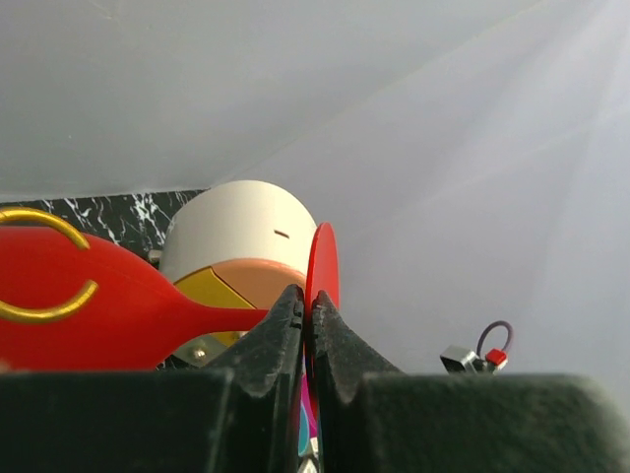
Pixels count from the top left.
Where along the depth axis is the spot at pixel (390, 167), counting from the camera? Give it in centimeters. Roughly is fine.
89cm
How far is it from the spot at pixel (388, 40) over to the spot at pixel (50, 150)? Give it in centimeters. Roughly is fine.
50cm
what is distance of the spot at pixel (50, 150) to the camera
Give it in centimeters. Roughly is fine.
46cm
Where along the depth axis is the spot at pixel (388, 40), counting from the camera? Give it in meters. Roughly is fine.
0.67m
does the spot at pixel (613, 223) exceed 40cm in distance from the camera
yes
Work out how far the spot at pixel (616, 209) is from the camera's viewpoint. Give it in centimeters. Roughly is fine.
78cm
